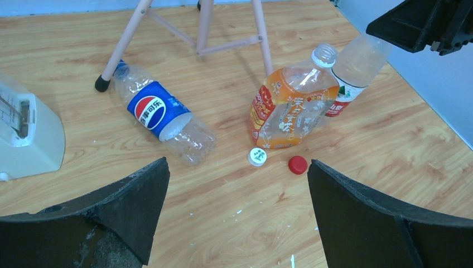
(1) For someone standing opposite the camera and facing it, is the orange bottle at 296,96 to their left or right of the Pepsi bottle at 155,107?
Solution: left
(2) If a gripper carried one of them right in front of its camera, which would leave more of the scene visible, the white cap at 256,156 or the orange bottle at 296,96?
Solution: the white cap
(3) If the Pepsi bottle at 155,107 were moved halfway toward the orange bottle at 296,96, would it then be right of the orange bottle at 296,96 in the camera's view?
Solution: no
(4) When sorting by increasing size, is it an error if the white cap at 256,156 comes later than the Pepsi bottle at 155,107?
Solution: yes
